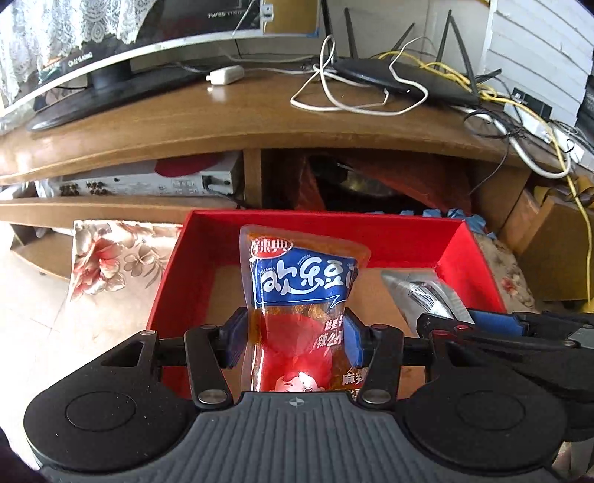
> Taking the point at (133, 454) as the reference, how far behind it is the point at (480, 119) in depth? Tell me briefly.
Around 0.263 meters deeper.
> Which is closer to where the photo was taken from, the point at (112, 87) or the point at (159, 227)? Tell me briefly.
Closer: the point at (159, 227)
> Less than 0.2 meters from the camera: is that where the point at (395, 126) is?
No
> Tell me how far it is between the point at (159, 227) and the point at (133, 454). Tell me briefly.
Around 0.305 meters.
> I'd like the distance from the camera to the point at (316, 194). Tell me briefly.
Somewhere near 0.352 meters.
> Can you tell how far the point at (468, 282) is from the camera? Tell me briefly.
0.237 meters.
